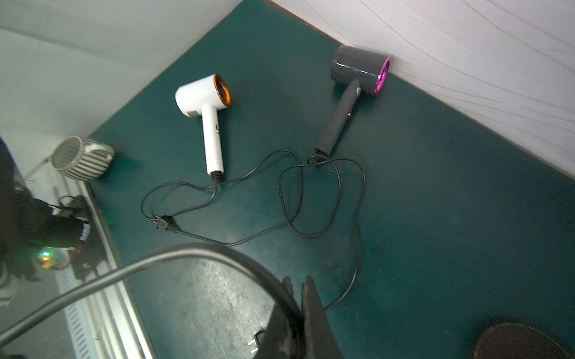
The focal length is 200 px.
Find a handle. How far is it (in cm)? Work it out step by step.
Position in the image: (330, 135)
Edges: (321, 152), (358, 80)
Size in pixels = sqrt((358 - 321)^2 + (152 - 80)^2) = 81 px
Real size ≈ 17.2 cm
Distance from the camera = focal length * real size / size in pixels = 200 * 17.2 / 81 = 42.5 cm
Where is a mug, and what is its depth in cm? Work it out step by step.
Position in the image: (81, 159)
Edges: (74, 179), (88, 139)
Size in pixels = sqrt((88 - 74)^2 + (179 - 139)^2) = 42 px
Real size ≈ 10.1 cm
Distance from the camera = focal length * real size / size in pixels = 200 * 10.1 / 42 = 48.1 cm
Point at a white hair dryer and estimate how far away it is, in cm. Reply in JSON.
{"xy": [202, 96], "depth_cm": 49.0}
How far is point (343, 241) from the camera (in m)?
0.382
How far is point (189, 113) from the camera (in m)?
0.516
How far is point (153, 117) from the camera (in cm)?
59.6
